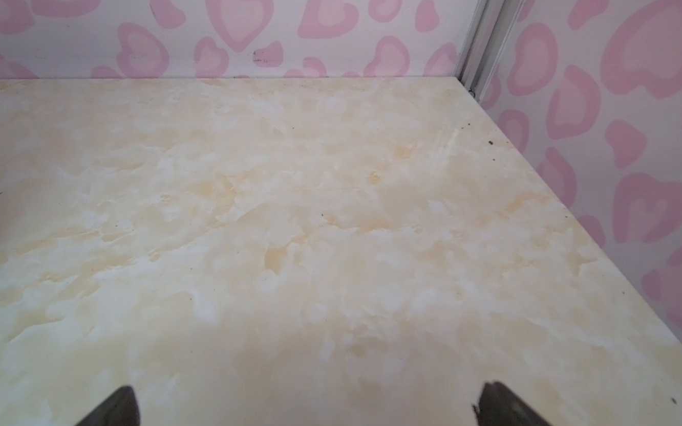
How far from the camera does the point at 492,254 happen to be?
257 millimetres

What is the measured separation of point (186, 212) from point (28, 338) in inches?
4.37

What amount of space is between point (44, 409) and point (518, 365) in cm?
24.6

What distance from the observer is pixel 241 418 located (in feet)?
0.54

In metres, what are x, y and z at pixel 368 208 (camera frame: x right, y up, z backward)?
(0.020, 0.003, -0.270)

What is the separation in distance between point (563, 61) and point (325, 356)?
361mm

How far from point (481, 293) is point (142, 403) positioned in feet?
0.67

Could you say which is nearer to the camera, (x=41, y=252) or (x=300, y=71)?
(x=41, y=252)

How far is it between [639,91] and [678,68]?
27mm

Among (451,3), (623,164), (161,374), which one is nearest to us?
(161,374)

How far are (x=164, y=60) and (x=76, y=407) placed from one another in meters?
0.36

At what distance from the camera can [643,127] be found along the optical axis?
0.30m

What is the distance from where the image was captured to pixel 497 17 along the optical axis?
0.42 meters

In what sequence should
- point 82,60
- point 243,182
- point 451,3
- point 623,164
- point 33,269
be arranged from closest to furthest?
point 33,269
point 243,182
point 623,164
point 82,60
point 451,3

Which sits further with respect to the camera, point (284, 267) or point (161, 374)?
point (284, 267)

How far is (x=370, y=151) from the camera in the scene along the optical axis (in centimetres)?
32.1

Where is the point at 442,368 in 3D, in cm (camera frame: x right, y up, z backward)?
(5.4, -8.0, -19.6)

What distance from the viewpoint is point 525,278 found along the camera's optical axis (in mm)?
247

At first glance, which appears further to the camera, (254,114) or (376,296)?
(254,114)

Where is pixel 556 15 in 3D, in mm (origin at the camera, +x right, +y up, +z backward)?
(216, 188, -369)

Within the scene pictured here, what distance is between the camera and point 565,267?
259 millimetres

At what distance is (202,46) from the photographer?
1.268 feet

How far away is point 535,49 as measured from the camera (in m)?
0.40
